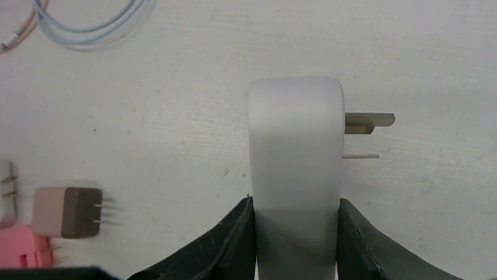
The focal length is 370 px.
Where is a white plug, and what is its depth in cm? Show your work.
Location: (2, 178)
Endpoints: (3, 159), (3, 227)
Apparent size = 227 - 159 = 68 px
True size ~ 6.1 cm
Depth = focal length * true size / apparent size = 370 * 6.1 / 68 = 33.2 cm
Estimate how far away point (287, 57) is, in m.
0.297
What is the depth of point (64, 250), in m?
0.315
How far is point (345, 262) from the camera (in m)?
0.115
